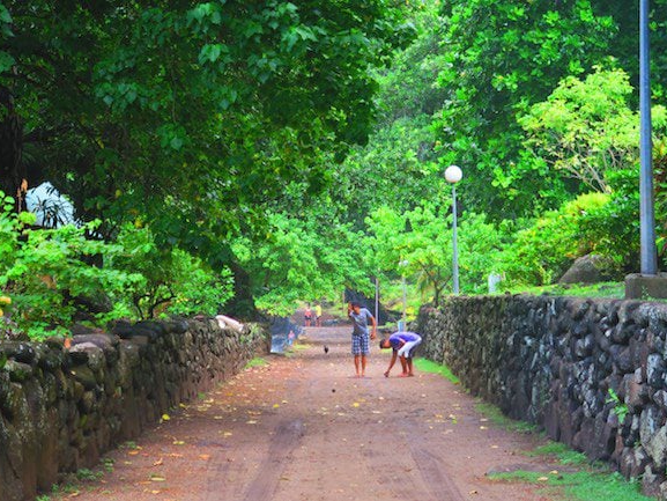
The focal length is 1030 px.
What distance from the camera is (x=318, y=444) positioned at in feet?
36.3

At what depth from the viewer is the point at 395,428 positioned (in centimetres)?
1253

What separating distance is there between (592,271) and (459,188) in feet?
27.2

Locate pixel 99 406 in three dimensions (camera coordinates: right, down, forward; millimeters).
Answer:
(-2198, 1469, 9738)

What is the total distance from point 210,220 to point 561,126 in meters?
8.83

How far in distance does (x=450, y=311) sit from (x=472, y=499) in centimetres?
1481

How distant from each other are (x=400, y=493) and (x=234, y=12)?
196 inches

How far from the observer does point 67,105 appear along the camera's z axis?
1238cm

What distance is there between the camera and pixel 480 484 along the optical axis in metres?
8.63

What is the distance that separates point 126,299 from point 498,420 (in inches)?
309

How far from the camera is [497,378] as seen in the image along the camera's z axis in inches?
577

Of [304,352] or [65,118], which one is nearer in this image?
[65,118]

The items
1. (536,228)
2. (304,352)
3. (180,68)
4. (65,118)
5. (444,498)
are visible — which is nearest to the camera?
(444,498)

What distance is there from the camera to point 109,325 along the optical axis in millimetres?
13110

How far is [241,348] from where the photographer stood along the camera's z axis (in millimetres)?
25051

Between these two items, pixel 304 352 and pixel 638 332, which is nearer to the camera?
pixel 638 332

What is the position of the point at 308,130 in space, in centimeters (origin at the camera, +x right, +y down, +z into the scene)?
(-31, -148, 1269)

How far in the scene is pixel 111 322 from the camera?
13.3 metres

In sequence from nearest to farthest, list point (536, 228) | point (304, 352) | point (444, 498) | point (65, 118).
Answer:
1. point (444, 498)
2. point (65, 118)
3. point (536, 228)
4. point (304, 352)

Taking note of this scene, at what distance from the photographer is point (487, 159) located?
22426mm

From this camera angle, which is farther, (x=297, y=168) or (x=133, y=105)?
(x=297, y=168)

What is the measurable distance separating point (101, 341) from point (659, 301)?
5.40m

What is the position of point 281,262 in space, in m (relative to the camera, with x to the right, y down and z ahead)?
(-1.65, 0.37, 32.70)
